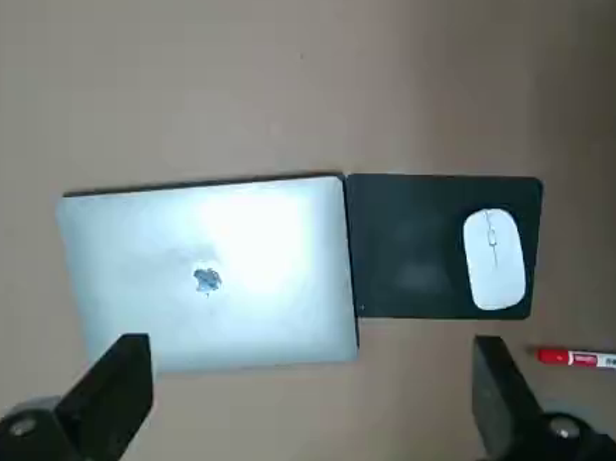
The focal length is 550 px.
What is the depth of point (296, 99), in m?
0.561
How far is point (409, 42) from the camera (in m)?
0.548
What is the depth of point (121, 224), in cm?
58.3
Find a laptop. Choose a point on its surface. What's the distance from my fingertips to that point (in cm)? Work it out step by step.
Where the fingertips would meet: at (316, 343), depth ≈ 15.6 cm
Laptop: at (231, 274), depth ≈ 59.3 cm
Ahead = object depth − fingertip depth = 59.3 − 15.6 = 43.7 cm
Right of the fingertips ≈ -11.4 cm
Down from the fingertips ≈ 6.7 cm
Straight-line distance = √(ahead² + right² + down²) = √(43.7² + (-11.4)² + 6.7²) = 45.7 cm
